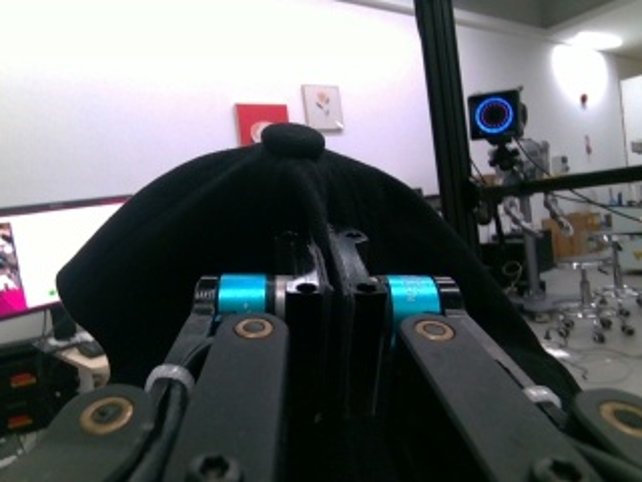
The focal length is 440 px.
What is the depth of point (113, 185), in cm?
285.4
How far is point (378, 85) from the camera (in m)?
3.937
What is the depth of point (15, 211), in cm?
143.8
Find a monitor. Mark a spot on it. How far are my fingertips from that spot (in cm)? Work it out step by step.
Where the fingertips would meet: at (312, 269), depth ≈ 11.4 cm
Monitor: at (13, 246), depth ≈ 142.9 cm
Ahead = object depth - fingertip depth = 142.9 - 11.4 = 131.5 cm
Right of the fingertips ≈ -87.4 cm
Down from the fingertips ≈ 1.1 cm
Total distance = sqrt(ahead^2 + right^2 + down^2) = sqrt(131.5^2 + (-87.4)^2 + 1.1^2) = 157.9 cm
